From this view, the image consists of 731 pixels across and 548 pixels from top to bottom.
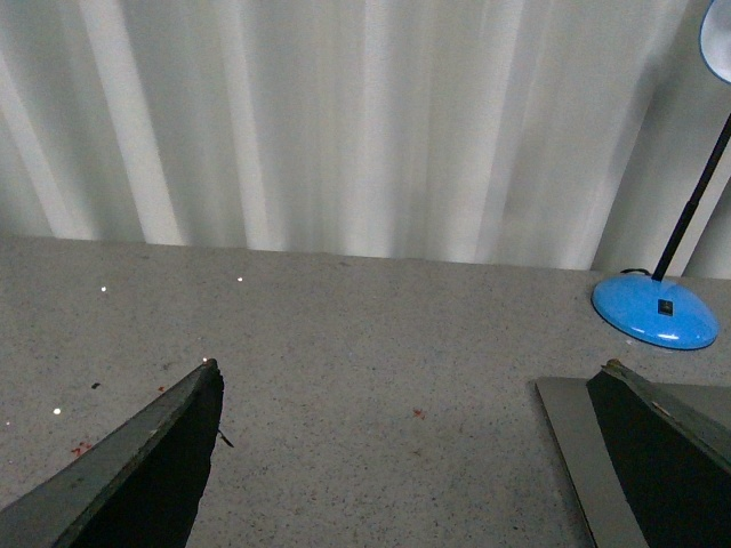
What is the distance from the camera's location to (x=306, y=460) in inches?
14.38

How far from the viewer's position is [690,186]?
0.570 m

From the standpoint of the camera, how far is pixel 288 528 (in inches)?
12.44

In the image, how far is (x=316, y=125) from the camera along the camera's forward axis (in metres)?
0.581

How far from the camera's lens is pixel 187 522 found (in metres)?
0.086

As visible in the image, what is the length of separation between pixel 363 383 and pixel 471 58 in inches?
15.02

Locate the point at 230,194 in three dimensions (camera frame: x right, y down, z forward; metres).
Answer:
(-0.190, -0.121, 0.641)

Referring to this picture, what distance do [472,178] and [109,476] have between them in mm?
575

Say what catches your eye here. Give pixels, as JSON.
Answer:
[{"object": "laptop", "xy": [583, 444]}]

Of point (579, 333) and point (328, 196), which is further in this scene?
point (328, 196)

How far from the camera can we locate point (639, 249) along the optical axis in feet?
2.101

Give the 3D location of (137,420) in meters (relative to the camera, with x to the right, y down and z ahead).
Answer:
(-0.038, 0.023, 0.076)

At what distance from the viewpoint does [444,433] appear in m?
0.394

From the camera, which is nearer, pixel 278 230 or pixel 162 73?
pixel 162 73

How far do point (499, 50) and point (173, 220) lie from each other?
0.485 meters

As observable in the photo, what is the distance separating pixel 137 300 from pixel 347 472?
1.135ft

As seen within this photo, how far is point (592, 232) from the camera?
62.0 centimetres

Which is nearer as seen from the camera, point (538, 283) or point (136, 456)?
point (136, 456)
